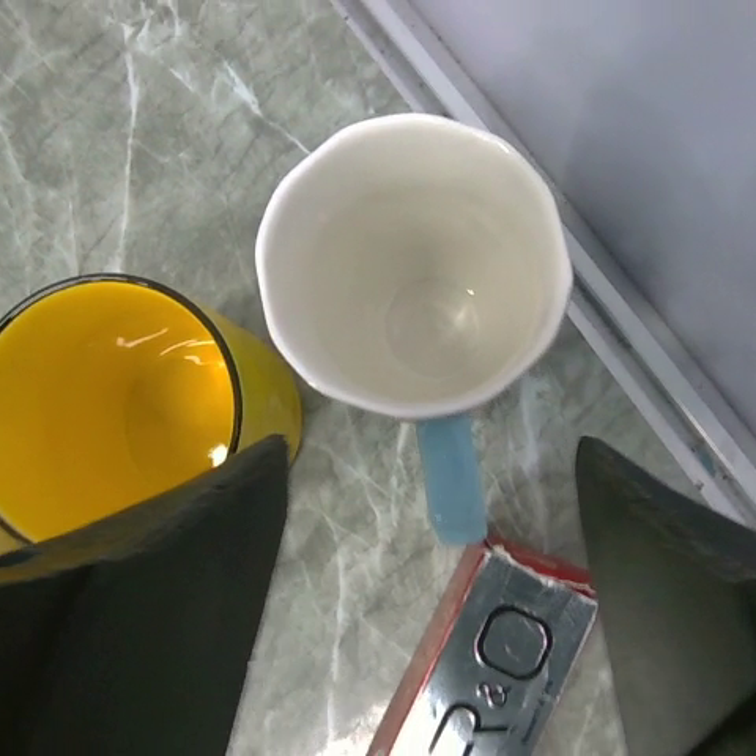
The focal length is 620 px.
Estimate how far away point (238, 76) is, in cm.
28.7
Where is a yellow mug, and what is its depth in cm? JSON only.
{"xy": [111, 389], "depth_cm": 24.4}
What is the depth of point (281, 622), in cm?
26.2
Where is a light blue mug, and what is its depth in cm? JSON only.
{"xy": [435, 306], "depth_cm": 27.3}
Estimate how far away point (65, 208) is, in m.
0.28
